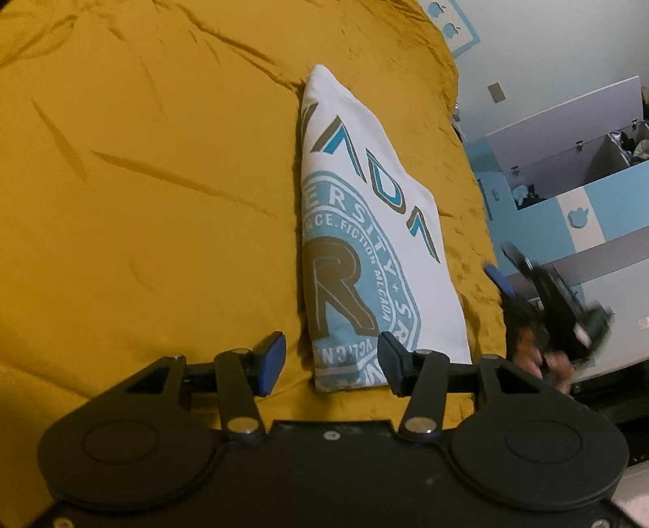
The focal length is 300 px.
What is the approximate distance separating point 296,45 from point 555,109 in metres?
1.864

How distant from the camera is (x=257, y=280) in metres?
0.191

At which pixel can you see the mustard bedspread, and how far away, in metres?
[142,183], 0.144 metres

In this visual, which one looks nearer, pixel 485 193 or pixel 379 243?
pixel 379 243

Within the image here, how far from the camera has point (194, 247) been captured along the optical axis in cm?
16.2

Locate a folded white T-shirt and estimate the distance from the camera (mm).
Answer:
(365,244), 236 mm

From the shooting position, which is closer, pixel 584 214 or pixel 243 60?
pixel 243 60

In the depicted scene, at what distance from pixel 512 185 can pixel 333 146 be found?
2.157 metres

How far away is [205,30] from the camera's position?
21.3 centimetres

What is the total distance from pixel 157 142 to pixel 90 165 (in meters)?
0.051

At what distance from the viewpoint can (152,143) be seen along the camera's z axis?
15.5 centimetres

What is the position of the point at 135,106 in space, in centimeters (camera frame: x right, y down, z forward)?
(-13.4, -10.6, 14.8)

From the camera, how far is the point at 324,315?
0.186m

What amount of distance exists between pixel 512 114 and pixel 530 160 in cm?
41.1

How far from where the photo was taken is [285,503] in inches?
1.62

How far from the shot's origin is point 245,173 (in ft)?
0.690

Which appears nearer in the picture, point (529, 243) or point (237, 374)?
point (237, 374)

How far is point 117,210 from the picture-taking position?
0.129 m

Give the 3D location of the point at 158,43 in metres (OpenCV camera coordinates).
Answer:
(-0.148, -0.185, 0.168)
